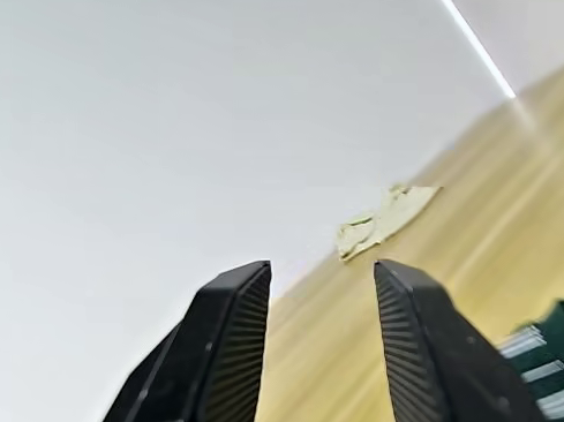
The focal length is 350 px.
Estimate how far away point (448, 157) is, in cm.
79.3
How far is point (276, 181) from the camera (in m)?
0.694
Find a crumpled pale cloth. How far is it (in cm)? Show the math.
Position in the image: (386, 220)
Edge pixels: (337, 253), (425, 187)
Span in pixels = sqrt((425 - 337)**2 + (253 - 187)**2) = 110 px
Real span ~ 22.2 cm
Depth = focal length * real span / span in pixels = 350 * 22.2 / 110 = 70.6 cm
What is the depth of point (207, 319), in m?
0.065
